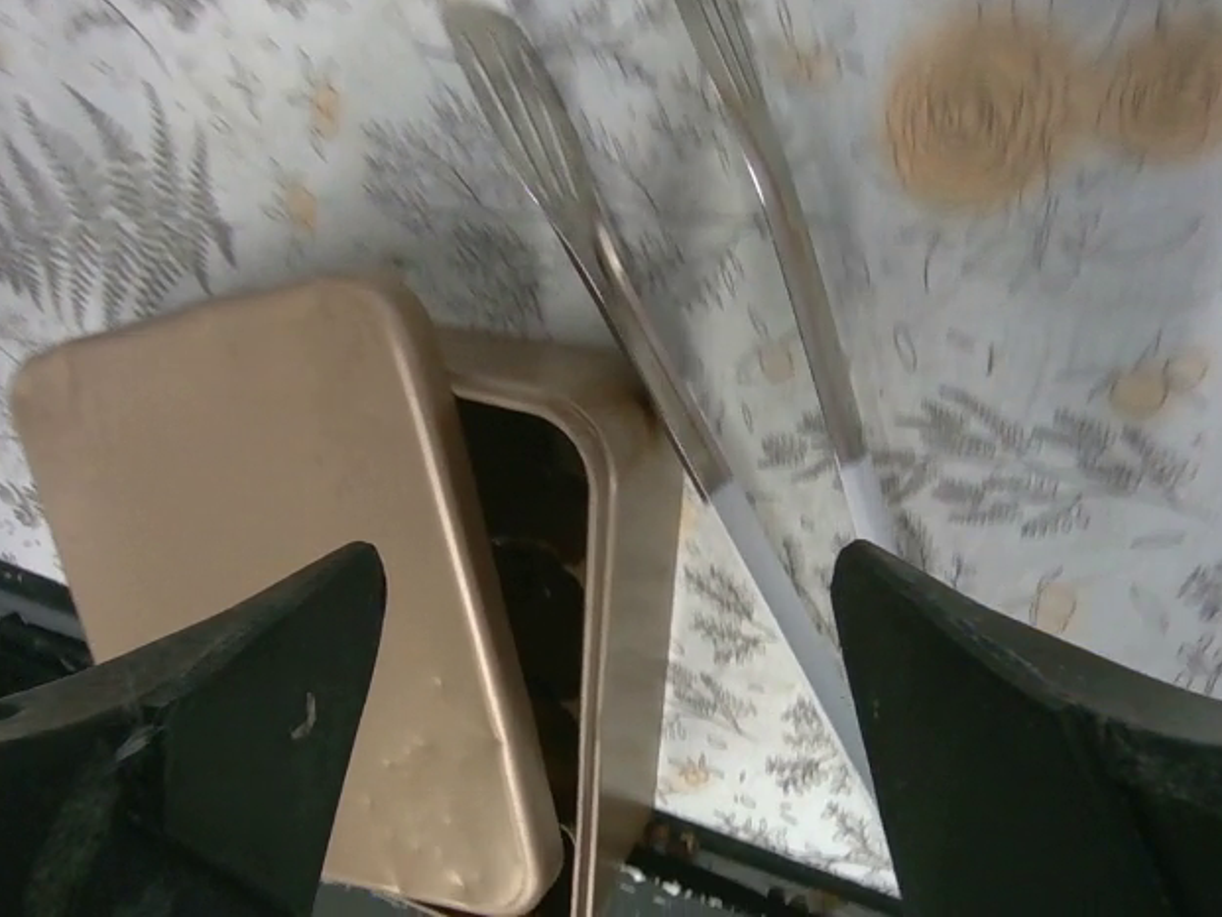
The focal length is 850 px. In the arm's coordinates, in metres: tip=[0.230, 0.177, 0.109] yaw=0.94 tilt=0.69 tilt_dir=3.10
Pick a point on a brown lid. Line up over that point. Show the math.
Brown lid: pixel (241, 439)
Where the gripper would land: (773, 408)
Offset right in the image ~ -0.134 m
Offset up in the image ~ -0.005 m
Image right, in the arm's axes = (cos(yaw), sin(yaw)) = (cos(0.94), sin(0.94)) = (0.590, 0.808)
Image up, in the arm's axes = (-sin(yaw), cos(yaw)) = (-0.808, 0.590)
Move = offset right * image right + offset up * image up = -0.134 * (0.590, 0.808) + (-0.005) * (-0.808, 0.590) = (-0.075, -0.111) m
New position = tip + move = (0.230, 0.177) + (-0.075, -0.111) = (0.155, 0.066) m
Length of the move = sqrt((-0.075)**2 + (-0.111)**2) = 0.134 m
Lined up before the move (within 0.02 m)? 0.134 >= 0.02, so no
